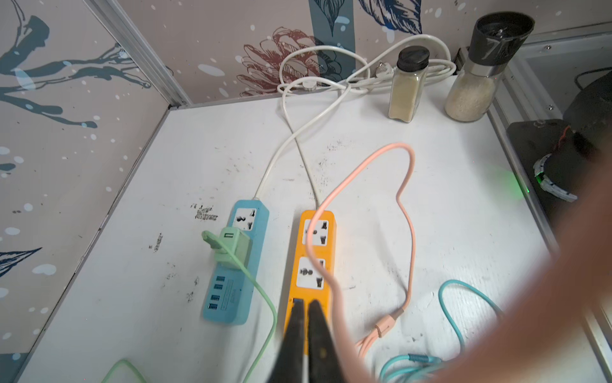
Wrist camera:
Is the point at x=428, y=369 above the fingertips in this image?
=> no
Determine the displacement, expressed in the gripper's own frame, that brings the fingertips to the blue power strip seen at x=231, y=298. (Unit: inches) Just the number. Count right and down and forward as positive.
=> [-3.7, 6.0, 4.8]
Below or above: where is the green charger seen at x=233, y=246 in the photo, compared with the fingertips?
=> above
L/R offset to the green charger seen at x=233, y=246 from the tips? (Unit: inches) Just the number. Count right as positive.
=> -3.3
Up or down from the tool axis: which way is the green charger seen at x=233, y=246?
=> down
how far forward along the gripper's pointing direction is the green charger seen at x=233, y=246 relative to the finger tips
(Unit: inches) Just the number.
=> 5.4
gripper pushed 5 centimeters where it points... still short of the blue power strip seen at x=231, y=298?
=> yes
